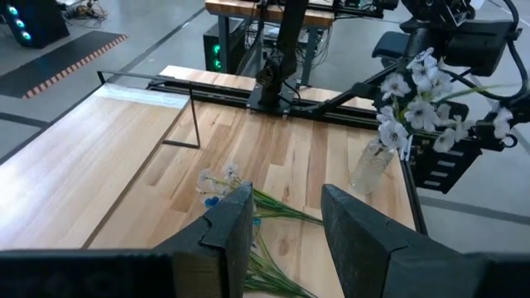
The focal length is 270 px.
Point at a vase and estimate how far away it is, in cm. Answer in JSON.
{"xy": [378, 154], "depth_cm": 51.3}
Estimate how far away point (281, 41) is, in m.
0.65
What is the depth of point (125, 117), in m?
0.49
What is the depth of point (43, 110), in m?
2.08
